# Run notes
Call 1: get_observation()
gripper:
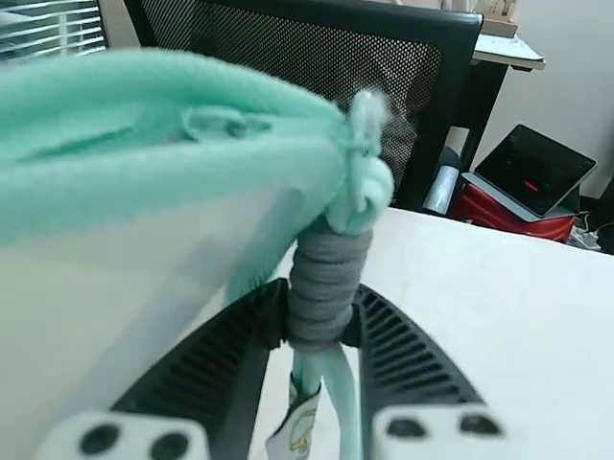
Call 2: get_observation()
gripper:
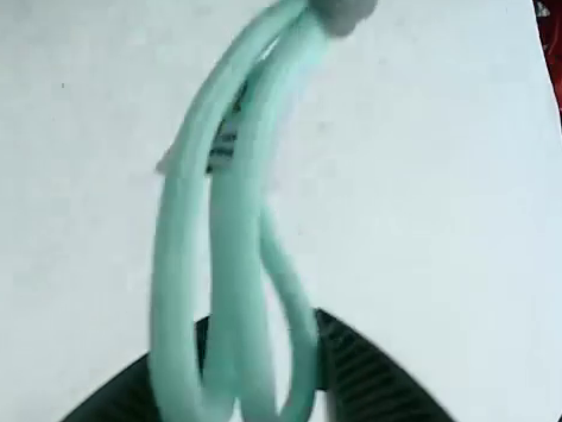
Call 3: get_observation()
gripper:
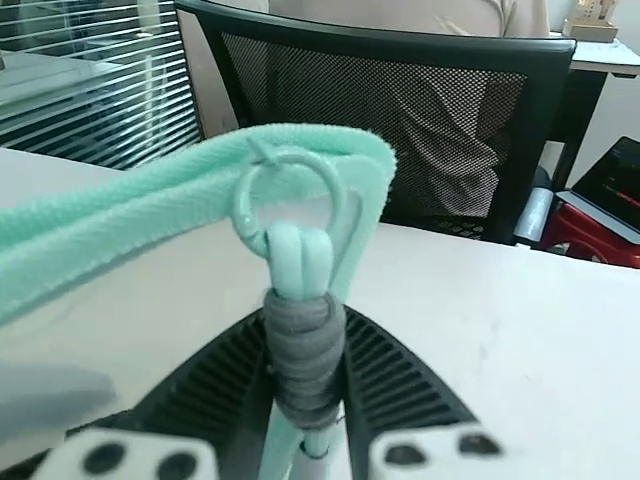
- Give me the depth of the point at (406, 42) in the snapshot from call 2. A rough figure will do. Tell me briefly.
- Maybe 0.40 metres.
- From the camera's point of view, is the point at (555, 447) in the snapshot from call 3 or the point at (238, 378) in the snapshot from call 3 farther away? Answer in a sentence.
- The point at (555, 447) in the snapshot from call 3 is deeper.
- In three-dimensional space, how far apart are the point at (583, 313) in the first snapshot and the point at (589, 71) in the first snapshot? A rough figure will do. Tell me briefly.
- About 1.81 metres.
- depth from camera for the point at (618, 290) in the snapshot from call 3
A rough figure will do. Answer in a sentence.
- The camera is 0.39 metres from the point at (618, 290) in the snapshot from call 3.
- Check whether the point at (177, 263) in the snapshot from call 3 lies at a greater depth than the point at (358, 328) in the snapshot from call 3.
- Yes
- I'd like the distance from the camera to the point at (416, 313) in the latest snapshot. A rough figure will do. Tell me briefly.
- 0.36 metres or so.
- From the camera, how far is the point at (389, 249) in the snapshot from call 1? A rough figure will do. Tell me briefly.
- 0.40 metres.
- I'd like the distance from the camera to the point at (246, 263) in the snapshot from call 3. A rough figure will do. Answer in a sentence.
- It's 0.40 metres away.
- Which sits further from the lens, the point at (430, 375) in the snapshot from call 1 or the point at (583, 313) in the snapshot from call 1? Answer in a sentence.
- The point at (583, 313) in the snapshot from call 1 is further away.
